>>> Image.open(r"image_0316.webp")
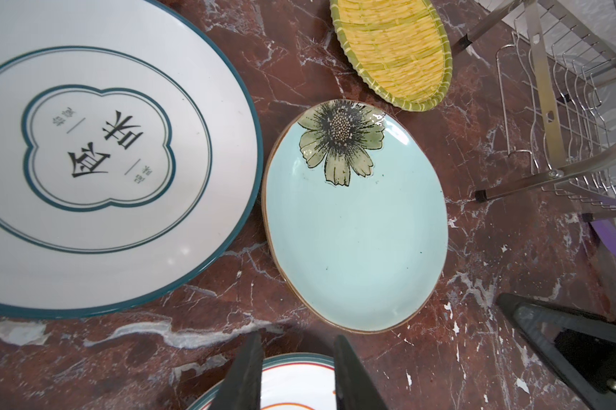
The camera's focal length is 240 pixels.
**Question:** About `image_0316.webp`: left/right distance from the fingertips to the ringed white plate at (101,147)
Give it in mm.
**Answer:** Something like 131 millimeters to the left.

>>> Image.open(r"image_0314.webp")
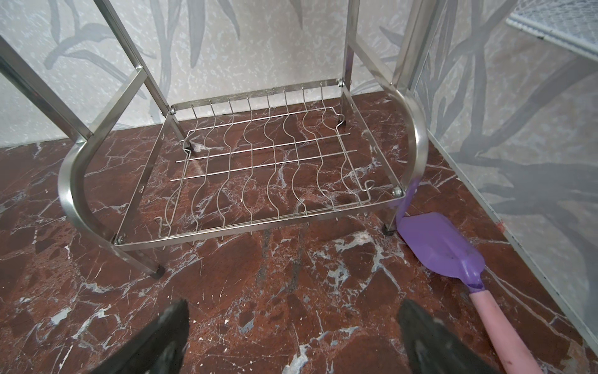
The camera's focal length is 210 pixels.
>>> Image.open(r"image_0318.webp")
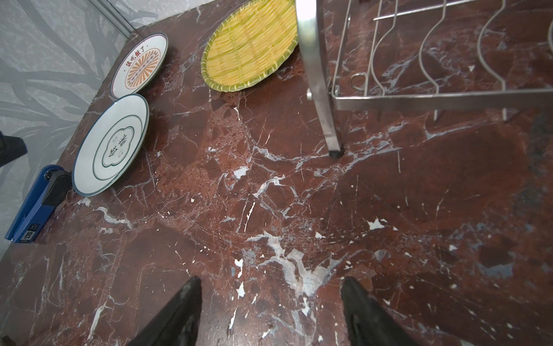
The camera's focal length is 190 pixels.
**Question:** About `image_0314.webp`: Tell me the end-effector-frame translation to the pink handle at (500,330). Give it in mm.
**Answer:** Approximately 190 millimeters to the right, 103 millimeters down and 51 millimeters forward.

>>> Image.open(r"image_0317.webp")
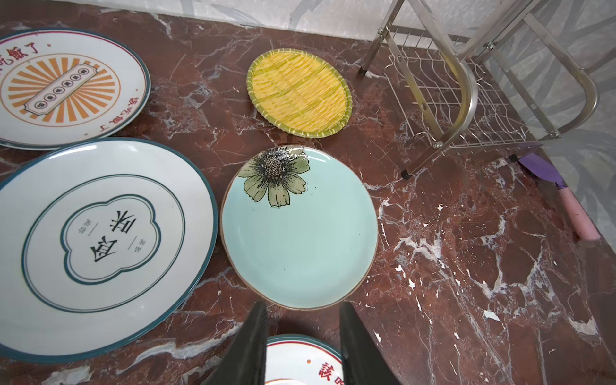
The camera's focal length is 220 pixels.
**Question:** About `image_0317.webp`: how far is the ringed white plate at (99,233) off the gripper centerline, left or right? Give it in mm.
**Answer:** Close to 210 millimeters to the left.

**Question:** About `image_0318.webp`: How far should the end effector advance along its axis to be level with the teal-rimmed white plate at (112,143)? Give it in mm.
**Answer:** Estimated 318 millimeters.

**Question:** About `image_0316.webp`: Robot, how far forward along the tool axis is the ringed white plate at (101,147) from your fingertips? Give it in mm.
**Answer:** Roughly 101 millimeters.

